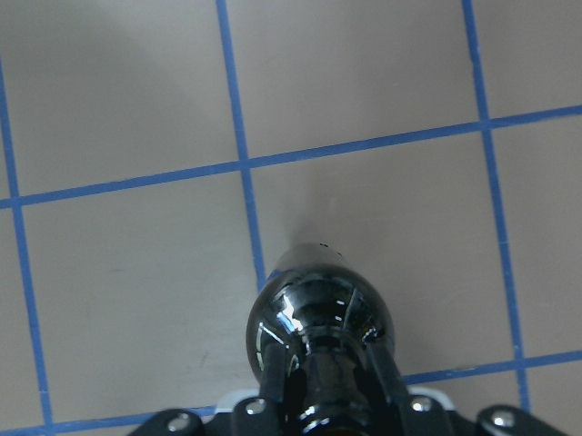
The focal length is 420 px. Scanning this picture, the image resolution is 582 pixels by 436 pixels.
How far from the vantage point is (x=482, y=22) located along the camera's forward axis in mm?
413

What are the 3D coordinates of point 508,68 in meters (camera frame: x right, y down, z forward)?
(0.210, -0.147, 0.413)

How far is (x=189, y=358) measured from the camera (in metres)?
0.426

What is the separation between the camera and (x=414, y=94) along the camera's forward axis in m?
0.416

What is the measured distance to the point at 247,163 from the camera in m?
0.423

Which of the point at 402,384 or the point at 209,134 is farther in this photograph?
the point at 209,134

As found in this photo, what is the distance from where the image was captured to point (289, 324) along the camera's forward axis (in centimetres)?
19.0

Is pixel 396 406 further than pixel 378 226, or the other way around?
pixel 378 226

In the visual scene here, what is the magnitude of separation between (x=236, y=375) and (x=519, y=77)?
40.9 cm

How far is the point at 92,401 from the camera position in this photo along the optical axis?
1.412ft

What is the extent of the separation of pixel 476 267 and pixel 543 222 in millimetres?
79

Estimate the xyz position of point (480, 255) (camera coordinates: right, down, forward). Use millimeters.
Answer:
(183, 38, 416)

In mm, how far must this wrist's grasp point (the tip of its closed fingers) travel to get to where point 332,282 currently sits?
53

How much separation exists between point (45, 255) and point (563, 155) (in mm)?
529

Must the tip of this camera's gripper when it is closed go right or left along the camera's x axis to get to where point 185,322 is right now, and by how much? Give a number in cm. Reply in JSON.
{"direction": "left", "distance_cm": 12.3}

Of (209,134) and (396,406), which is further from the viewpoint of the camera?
(209,134)

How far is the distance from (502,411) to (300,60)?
1.240ft

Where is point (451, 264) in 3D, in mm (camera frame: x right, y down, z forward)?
(155, 47, 417)

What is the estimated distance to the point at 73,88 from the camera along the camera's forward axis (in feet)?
1.405

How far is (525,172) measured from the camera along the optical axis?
41.3 cm

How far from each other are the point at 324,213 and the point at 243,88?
0.489 ft

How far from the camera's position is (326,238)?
0.421 meters

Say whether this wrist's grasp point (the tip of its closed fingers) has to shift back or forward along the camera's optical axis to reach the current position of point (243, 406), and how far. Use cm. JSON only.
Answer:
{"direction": "back", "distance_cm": 4.7}

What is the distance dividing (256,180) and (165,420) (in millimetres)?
329

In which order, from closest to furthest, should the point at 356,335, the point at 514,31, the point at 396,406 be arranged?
the point at 396,406 → the point at 356,335 → the point at 514,31

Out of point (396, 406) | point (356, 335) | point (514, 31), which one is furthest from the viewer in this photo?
point (514, 31)

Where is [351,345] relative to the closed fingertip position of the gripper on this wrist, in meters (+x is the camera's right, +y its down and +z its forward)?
(0.011, -0.007, 0.008)
